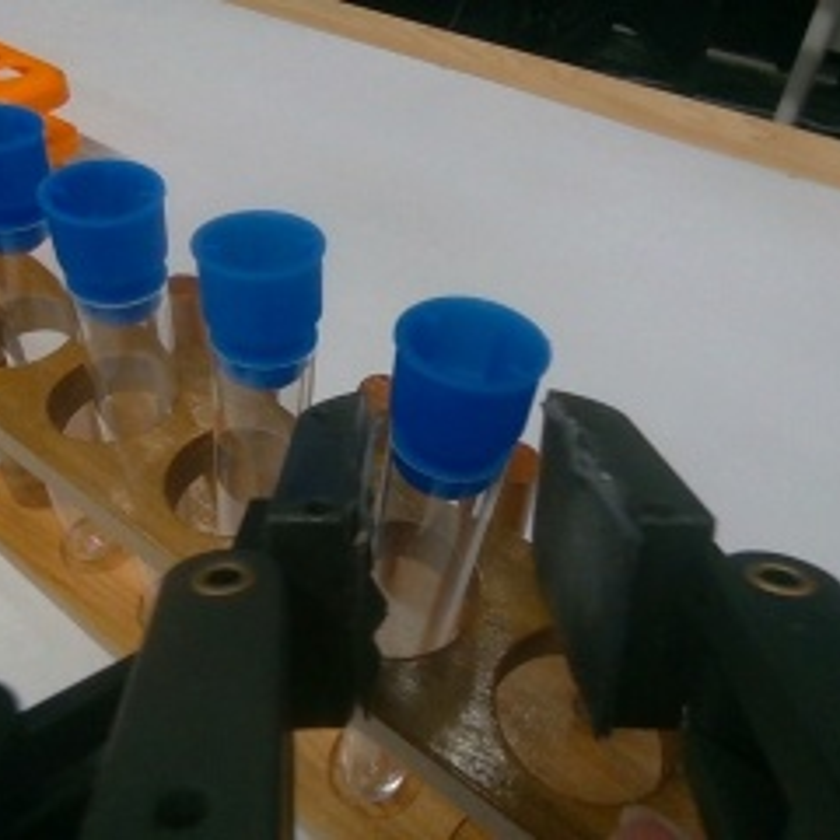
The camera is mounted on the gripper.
The real-world width of the blue cap @ 456,383 is close to 1.3 cm.
The span of the blue cap @ 456,383 along its longest direction is 1.9 cm.
The blue cap @ 456,383 sits 6.6 cm from the camera.
